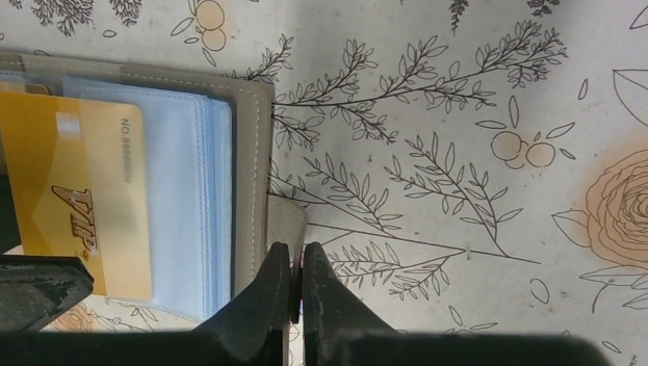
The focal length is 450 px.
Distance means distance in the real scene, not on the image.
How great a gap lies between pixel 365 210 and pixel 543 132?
0.203ft

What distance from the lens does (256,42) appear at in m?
0.150

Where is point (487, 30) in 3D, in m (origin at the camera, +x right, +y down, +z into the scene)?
(0.047, -0.044, 0.134)

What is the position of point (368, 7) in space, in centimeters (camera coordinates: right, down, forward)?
(1.3, -5.3, 13.8)

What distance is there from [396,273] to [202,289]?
0.252 feet

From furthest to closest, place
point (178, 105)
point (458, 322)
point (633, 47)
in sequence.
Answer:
1. point (458, 322)
2. point (178, 105)
3. point (633, 47)

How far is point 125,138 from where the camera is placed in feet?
0.514

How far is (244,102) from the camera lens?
0.157 metres

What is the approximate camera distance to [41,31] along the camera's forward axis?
0.165m

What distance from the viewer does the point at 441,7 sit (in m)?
0.134

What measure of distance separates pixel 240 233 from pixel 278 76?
60mm

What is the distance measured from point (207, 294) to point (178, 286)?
0.013 m

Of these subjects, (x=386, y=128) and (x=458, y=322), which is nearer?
(x=386, y=128)

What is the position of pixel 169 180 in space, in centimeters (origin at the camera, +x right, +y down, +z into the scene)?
(-5.6, -0.1, 16.0)

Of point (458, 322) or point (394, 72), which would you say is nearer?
point (394, 72)

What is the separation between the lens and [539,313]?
16.2 centimetres

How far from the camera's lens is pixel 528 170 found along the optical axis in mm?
145

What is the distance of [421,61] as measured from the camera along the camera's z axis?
0.141 m

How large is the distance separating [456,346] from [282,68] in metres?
0.130

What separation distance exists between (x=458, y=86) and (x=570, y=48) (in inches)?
1.23

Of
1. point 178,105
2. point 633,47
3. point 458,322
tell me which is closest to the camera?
point 633,47

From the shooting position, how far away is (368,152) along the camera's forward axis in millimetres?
155

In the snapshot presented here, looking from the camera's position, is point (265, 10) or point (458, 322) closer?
point (265, 10)
